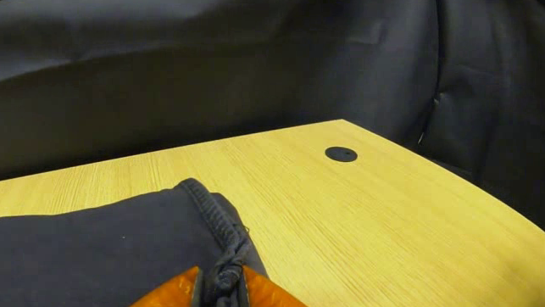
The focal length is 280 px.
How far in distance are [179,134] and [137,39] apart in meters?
0.198

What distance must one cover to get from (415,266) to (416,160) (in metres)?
0.261

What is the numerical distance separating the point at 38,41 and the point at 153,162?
28.8 centimetres

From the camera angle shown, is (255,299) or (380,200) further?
(380,200)

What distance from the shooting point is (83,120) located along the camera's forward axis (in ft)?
1.130

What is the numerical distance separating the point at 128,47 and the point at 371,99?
0.550m

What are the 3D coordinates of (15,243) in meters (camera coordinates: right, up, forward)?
(-0.248, -0.100, 0.161)

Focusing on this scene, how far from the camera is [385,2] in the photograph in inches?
20.74

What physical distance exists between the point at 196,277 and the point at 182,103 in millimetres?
364

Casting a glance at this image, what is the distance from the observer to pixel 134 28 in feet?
1.063

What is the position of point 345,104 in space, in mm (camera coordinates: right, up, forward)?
(172, 128, 606)

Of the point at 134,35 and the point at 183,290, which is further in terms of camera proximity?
the point at 134,35

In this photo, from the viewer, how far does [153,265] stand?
179 mm

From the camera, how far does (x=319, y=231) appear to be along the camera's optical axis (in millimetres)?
268

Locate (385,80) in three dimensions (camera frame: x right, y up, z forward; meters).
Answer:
(0.291, 0.210, 0.625)

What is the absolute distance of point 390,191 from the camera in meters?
0.341

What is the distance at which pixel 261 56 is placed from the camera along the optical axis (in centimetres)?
45.8

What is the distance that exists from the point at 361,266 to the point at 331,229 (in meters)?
0.059

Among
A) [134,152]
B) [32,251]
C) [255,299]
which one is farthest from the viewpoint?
[134,152]

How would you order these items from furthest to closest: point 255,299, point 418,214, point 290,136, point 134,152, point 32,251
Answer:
1. point 290,136
2. point 134,152
3. point 418,214
4. point 32,251
5. point 255,299

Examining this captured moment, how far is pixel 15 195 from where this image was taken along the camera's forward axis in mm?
265

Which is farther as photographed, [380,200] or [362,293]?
[380,200]

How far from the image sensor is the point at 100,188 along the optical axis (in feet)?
1.029
